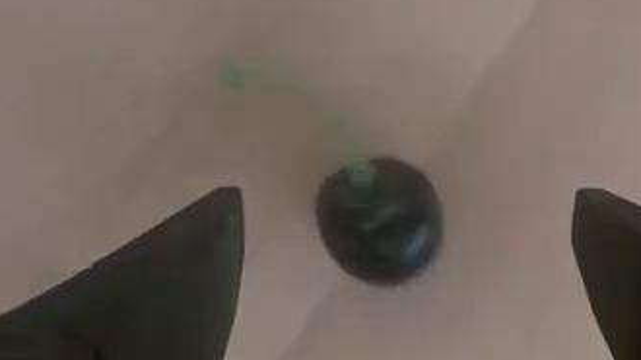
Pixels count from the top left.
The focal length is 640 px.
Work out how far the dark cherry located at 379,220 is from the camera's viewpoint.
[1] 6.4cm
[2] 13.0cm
[2] 13.0cm
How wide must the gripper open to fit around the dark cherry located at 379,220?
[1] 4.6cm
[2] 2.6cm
[2] 2.6cm
